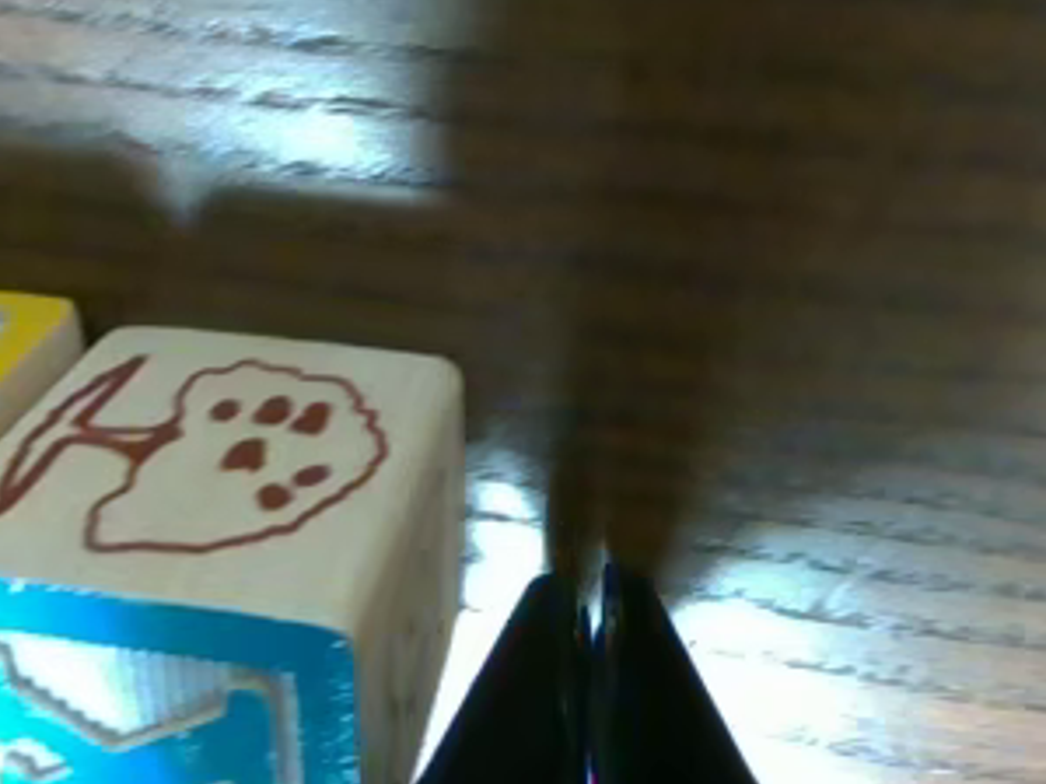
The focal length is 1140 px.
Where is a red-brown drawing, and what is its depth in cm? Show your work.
Position in the image: (271, 446)
Opposite edges: (15, 455), (386, 455)
Span in the image = 386 - 15 = 371 px
True span: about 2.5 cm
Distance from the camera = focal length * true span / span in the image = 1140 * 2.5 / 371 = 7.7 cm
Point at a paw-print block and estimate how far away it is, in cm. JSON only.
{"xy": [169, 589], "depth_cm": 6.8}
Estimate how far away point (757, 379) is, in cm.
8.9
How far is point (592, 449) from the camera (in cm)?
9.3
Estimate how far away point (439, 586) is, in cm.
8.9
